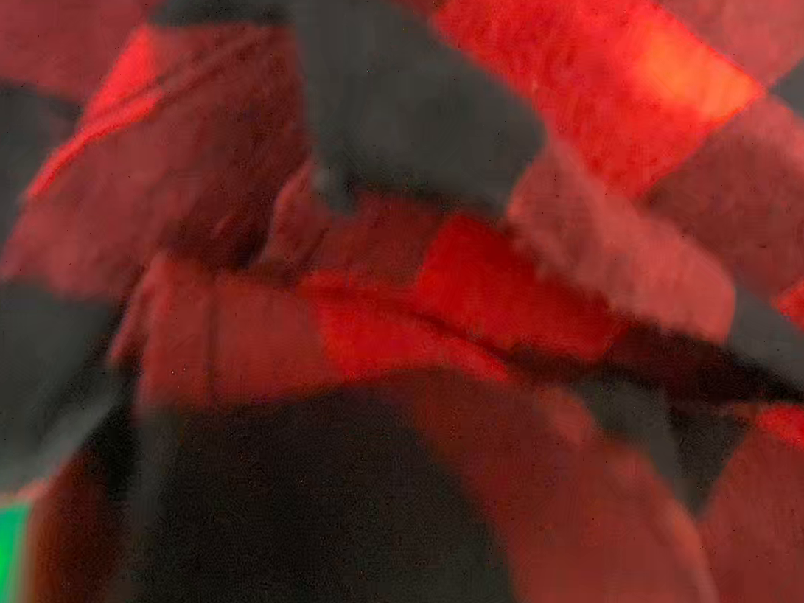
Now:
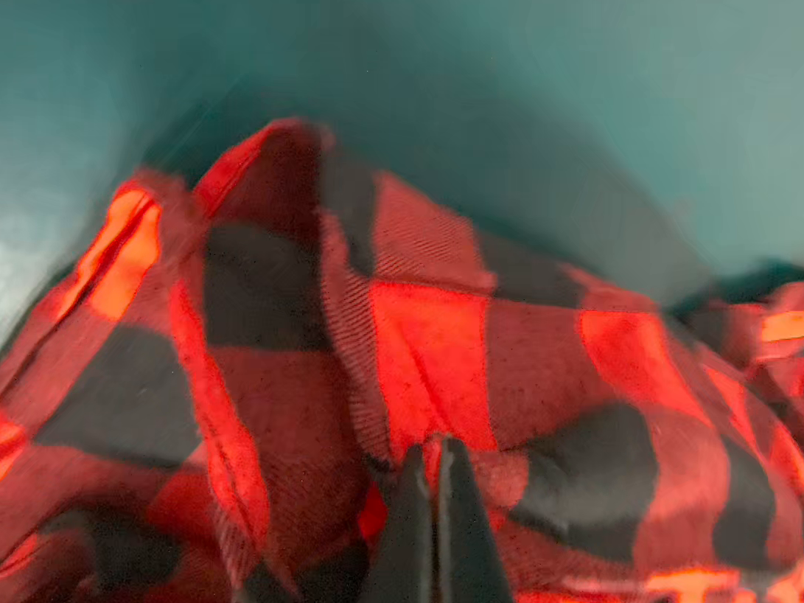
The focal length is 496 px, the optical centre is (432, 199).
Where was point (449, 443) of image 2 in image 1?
moved
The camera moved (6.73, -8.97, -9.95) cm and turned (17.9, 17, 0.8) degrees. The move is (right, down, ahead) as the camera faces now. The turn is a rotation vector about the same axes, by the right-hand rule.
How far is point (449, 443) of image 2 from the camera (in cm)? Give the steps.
In image 1: it moved, so can't triangulate
Depth ≈ 9.3 cm
